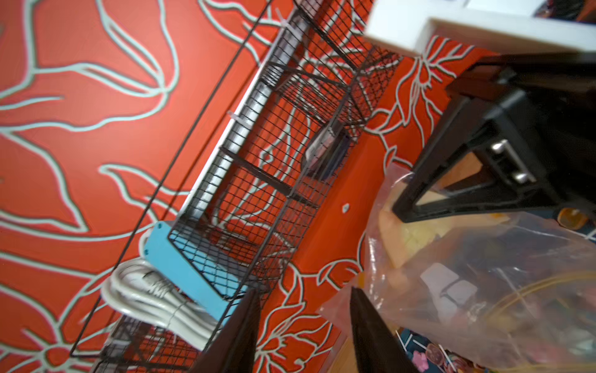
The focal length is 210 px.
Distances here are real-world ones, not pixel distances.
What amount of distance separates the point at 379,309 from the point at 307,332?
361 mm

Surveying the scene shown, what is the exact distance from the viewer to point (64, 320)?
0.995 feet

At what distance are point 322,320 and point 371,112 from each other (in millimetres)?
430

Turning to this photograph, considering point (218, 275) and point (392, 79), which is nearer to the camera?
point (218, 275)

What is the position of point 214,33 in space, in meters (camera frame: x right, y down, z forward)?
(-0.126, -0.200, 0.302)

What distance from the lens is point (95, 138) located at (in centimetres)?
27.8

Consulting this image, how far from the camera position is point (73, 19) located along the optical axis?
25.1 centimetres

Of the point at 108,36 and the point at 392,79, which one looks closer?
the point at 108,36

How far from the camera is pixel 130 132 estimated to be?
0.29 meters

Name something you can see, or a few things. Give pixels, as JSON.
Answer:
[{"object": "bag", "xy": [467, 274]}]

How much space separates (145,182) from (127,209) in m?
0.04

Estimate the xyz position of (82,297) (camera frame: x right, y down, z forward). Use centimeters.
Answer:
(-32.2, 16.0, 30.6)

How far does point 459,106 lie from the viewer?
0.394 feet

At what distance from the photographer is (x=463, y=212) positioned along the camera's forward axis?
0.13m

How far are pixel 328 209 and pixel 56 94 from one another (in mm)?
424

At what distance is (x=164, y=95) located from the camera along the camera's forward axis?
11.64 inches

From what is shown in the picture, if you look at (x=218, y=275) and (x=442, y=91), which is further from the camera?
(x=442, y=91)

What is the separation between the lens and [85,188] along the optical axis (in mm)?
284
